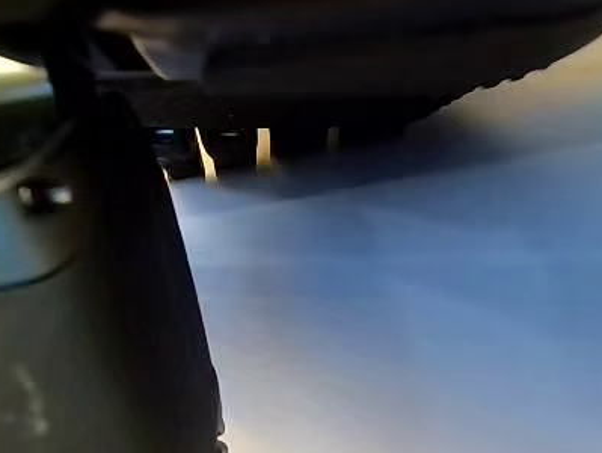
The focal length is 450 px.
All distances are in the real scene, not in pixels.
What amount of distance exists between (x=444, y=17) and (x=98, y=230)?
0.165ft

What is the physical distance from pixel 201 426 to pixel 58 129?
0.163ft

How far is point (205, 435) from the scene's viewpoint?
0.242 ft

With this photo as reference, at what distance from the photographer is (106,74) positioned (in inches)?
2.33

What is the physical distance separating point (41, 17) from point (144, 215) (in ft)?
0.081

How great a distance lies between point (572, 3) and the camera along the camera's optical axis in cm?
6.6

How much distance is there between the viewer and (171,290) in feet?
0.221

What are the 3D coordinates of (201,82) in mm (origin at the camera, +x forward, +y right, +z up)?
(70, -15, 21)

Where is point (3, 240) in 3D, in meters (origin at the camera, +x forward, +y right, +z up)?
(0.048, -0.032, -0.002)

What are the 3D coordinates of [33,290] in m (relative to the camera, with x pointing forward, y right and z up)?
(0.051, -0.031, -0.007)

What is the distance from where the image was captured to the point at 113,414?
0.193 feet

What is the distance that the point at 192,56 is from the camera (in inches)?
2.43

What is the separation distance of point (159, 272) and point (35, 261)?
18mm

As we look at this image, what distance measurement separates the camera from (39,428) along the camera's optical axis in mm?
57

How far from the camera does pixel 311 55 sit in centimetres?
6.5

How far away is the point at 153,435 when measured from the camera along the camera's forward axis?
63 mm

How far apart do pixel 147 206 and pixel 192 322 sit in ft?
0.072
